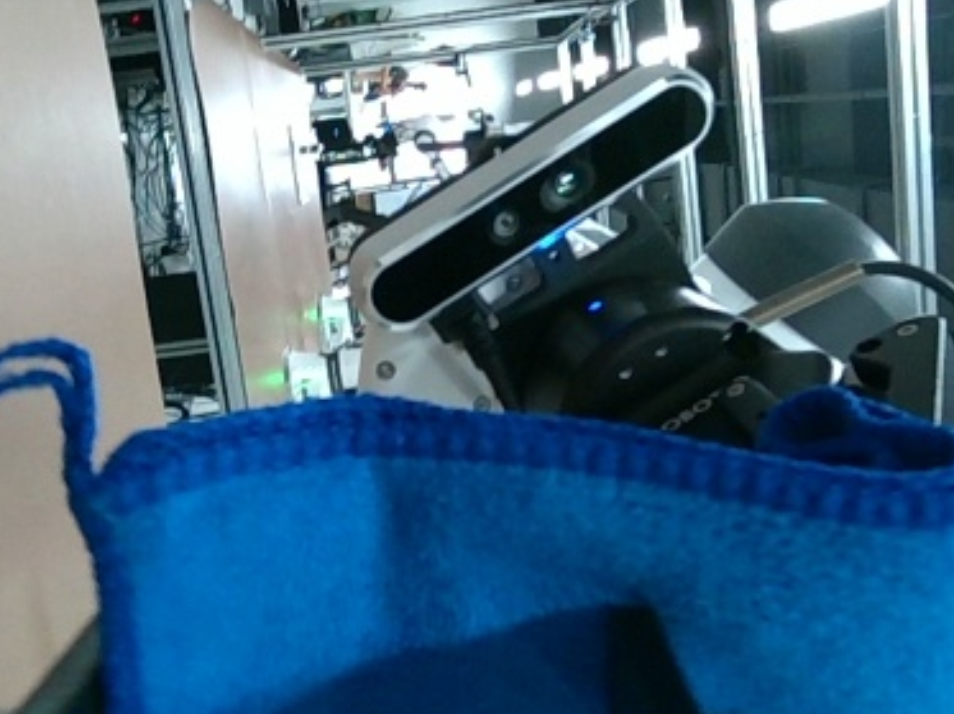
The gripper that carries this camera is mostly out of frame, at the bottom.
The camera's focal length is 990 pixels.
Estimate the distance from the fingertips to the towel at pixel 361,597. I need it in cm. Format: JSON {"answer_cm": 3.0}
